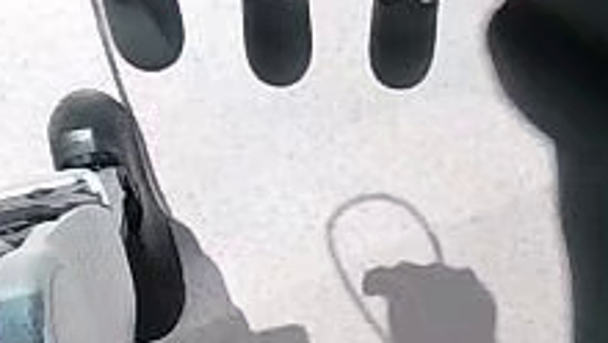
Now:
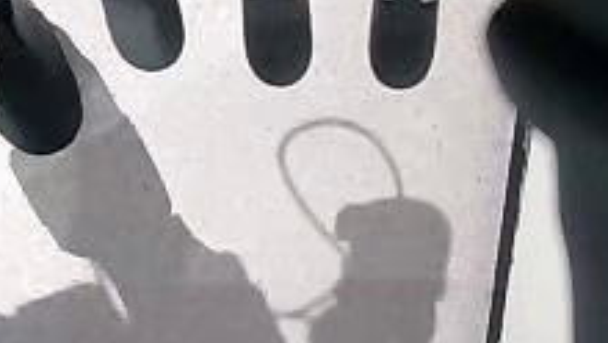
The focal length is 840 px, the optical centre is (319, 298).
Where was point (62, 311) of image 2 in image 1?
out of view
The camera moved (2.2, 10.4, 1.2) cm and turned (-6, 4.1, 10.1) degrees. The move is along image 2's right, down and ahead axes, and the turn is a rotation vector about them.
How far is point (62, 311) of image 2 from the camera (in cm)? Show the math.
Same point in image 1: out of view, so can't triangulate
Depth by eye ~ 70.5 cm
